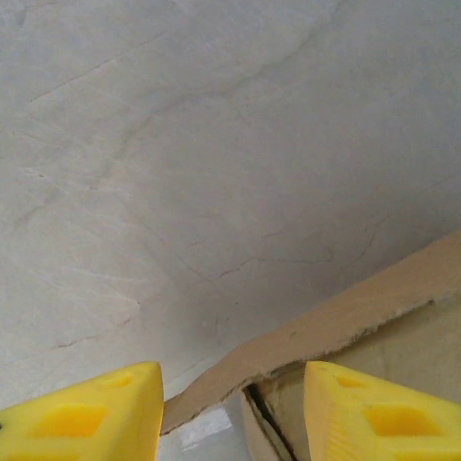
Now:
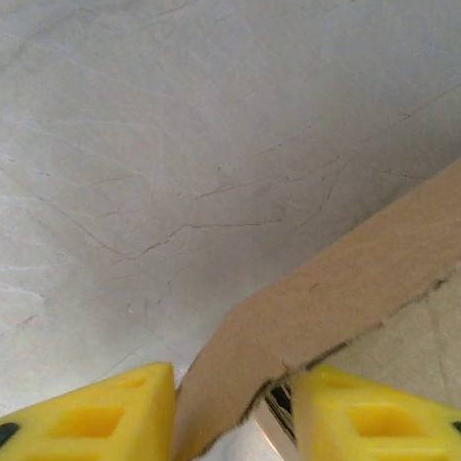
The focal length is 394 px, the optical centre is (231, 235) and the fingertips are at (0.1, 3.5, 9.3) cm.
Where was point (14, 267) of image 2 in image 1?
[122, 278]
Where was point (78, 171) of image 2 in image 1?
[177, 209]
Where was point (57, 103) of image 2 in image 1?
[168, 158]
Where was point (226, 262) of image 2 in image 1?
[284, 291]
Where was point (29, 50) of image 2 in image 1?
[153, 121]
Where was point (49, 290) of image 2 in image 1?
[144, 299]
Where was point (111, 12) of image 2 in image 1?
[212, 97]
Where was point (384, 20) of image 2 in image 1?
[416, 109]
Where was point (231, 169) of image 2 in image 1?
[291, 216]
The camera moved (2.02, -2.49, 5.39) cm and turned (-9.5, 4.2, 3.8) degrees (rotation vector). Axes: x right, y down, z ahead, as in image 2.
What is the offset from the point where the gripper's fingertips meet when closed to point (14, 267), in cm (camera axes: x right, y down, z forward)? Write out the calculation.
In image 1: (122, 278)
Lens distortion: small
Corrected for the turn = (122, 278) rotated by (9.5, -4.2, -3.8) degrees = (92, 221)
Parallax in x = 92 − 14 = 78 px
Pixels from centre = 92 − 231 = -139 px
Depth = (focal length × move right − pixels from centre × move ahead) / parallax = (394 × 2.02 − (-139) × 5.39) / 78 = (795.88 − (-749.21)) / 78 = 1545.09 / 78 = 19.8 cm
Right of the camera ≈ -11.1 cm
Down from the camera ≈ 1.6 cm
From the fingertips = (right, down, depth) − fingertips = (-11.1, 1.6, 19.8) − (0.1, 3.5, 9.3) = (-11.2, -1.9, 10.5) cm
Between the fingers? no
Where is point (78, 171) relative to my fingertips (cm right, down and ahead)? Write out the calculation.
In image 1: (177, 209)
Lens distortion: small
Corrected for the turn = (177, 209) rotated by (9.5, -4.2, -3.8) degrees = (142, 146)
Parallax in x = 142 − 78 = 64 px
Pixels from centre = 142 − 231 = -89 px
Depth = (focal length × move right − pixels from centre × move ahead) / parallax = (394 × 2.02 − (-89) × 5.39) / 64 = (795.88 − (-479.71)) / 64 = 1275.59 / 64 = 19.9 cm
Right of the camera = (x − centre x) × depth / focal length = (78 − 231) × 19.9 / 394 = -7.7 cm
Down from the camera = (y − centre y) × depth / focal length = (171 − 235) × 19.9 / 394 = -3.2 cm
From the fingertips = (right, down, depth) − fingertips = (-7.7, -3.2, 19.9) − (0.1, 3.5, 9.3) = (-7.8, -6.7, 10.6) cm
Between the fingers? no
